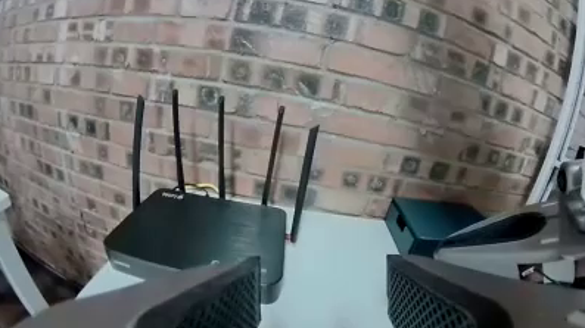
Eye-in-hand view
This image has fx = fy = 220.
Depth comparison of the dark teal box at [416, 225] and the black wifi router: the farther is the dark teal box.
